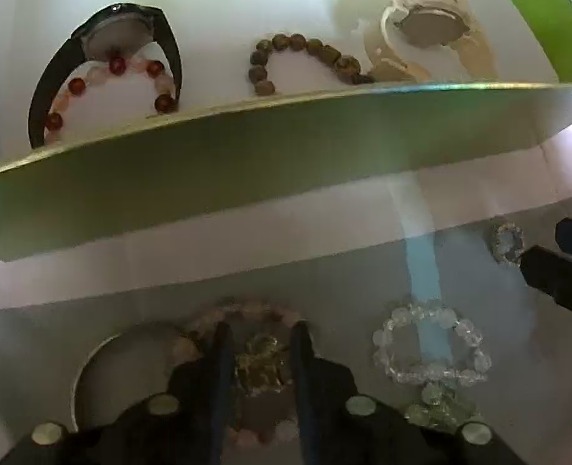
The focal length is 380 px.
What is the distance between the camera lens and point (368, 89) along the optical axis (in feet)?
0.264

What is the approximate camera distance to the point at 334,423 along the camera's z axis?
0.240ft

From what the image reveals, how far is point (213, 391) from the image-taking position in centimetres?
8.1

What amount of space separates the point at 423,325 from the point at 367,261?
0.121 ft

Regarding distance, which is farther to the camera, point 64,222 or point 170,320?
point 170,320

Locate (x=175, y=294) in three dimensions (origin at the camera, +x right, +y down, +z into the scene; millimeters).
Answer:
(-39, 22, 132)

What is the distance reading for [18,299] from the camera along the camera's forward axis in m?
0.118

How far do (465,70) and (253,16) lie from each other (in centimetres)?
11.8

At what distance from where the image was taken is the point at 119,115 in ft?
0.464

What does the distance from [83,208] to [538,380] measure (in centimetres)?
21.6

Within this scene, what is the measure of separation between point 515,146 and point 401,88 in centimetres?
13.0

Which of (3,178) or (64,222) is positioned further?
(64,222)

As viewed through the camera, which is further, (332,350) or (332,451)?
(332,350)

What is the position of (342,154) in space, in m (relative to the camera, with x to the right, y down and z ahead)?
(0.018, -0.025, 0.119)

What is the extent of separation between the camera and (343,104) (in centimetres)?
8.3

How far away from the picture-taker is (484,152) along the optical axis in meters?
0.168

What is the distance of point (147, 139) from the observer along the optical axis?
7.2 cm
